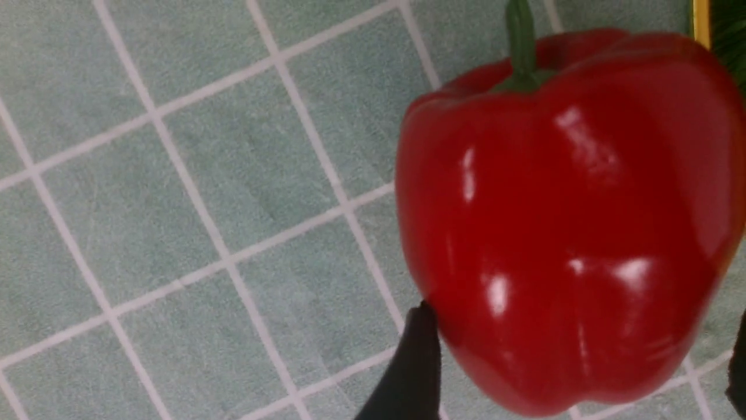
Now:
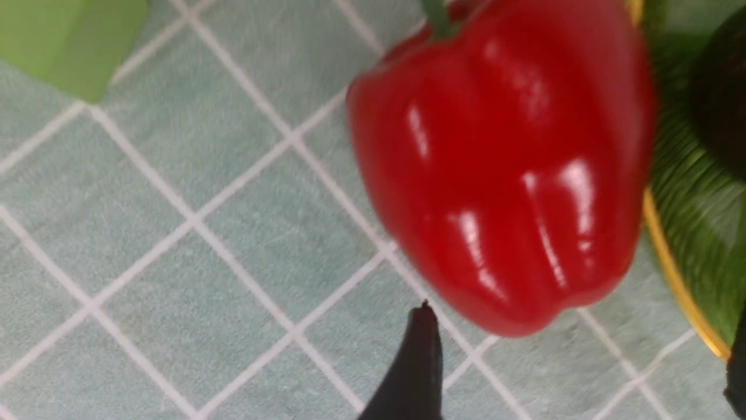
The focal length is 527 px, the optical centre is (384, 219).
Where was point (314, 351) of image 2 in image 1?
[292, 89]
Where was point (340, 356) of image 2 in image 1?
[318, 105]
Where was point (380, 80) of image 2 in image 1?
moved
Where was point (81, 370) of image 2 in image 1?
[50, 26]
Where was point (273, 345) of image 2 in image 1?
[251, 67]
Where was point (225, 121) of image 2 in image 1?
out of view
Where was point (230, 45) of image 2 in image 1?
out of view
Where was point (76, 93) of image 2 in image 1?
out of view
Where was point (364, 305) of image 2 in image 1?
[359, 58]
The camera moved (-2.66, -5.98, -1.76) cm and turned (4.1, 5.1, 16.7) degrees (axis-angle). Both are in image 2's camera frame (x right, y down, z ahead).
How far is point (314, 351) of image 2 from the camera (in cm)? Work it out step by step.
Match in image 1: (292, 89)
Lens distortion: small
Without the rotation = (292, 89) rotated by (-4.1, -5.1, -16.7) degrees = (216, 164)
Parallax in y = 164 - 351 = -187 px
Pixels from centre = 164 - 219 = -55 px
Depth = (focal length * move down - pixels from centre * move ahead) / parallax = (527 * (-5.98) - (-55) * (-1.76)) / (-187) = (-3151.46 - 96.8) / (-187) = -3248.26 / (-187) = 17.4 cm
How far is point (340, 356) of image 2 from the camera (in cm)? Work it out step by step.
Match in image 1: (318, 105)
Lens distortion: small
Without the rotation = (318, 105) rotated by (-4.1, -5.1, -16.7) degrees = (246, 172)
Parallax in y = 172 - 356 = -184 px
Pixels from centre = 172 - 219 = -47 px
Depth = (focal length * move down - pixels from centre * move ahead) / parallax = (527 * (-5.98) - (-47) * (-1.76)) / (-184) = (-3151.46 - 82.72) / (-184) = -3234.18 / (-184) = 17.6 cm
